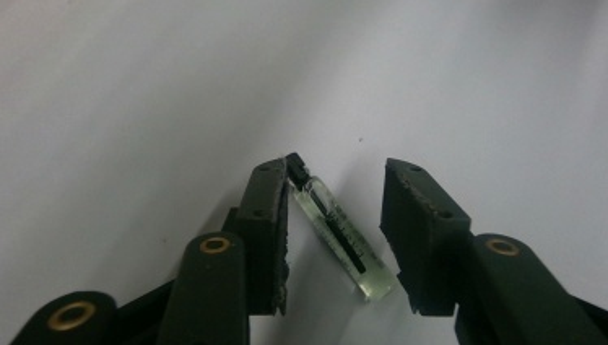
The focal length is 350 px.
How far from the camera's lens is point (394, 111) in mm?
134

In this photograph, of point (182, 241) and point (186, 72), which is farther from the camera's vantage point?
point (186, 72)

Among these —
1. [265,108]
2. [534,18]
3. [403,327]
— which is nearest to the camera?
[403,327]

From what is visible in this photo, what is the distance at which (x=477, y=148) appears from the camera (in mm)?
130

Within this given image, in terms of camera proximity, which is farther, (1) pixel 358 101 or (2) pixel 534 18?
(2) pixel 534 18

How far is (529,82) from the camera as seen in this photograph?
0.143 m

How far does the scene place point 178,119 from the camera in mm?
126

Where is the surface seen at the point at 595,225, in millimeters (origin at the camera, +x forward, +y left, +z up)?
(123, -103, -19)

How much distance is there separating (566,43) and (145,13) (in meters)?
0.179

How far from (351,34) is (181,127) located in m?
0.078

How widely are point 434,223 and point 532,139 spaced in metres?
0.090

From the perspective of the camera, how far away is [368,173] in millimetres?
124

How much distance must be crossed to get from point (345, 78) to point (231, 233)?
0.287 feet

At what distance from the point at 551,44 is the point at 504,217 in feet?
0.280

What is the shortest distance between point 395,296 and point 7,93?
15.1 centimetres

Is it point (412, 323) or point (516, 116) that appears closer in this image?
point (412, 323)

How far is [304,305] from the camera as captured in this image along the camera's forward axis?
0.108 meters

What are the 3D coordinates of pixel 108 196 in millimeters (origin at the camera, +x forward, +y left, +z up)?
(115, 64, -8)

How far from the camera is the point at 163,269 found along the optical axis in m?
0.109

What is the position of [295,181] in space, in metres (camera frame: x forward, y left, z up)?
(0.116, 0.003, -0.003)

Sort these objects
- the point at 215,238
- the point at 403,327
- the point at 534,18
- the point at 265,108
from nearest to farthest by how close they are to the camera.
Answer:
the point at 215,238 → the point at 403,327 → the point at 265,108 → the point at 534,18

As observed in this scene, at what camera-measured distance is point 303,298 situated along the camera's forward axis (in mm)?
108

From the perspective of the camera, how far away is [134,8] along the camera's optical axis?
0.142 metres
